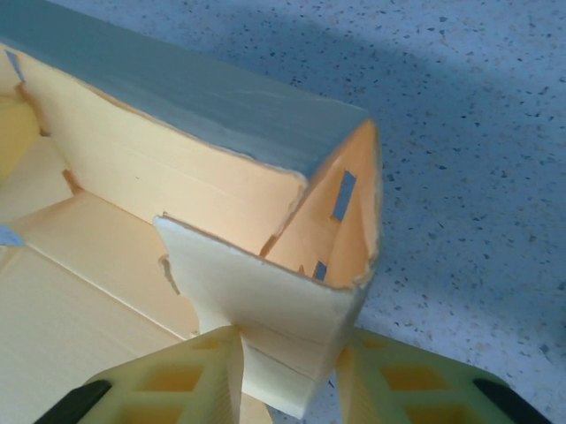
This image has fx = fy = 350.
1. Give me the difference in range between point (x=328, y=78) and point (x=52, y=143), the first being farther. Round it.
about 0.06 metres
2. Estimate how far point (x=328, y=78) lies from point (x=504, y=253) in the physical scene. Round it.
about 0.15 metres
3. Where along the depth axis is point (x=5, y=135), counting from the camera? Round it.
about 0.14 metres
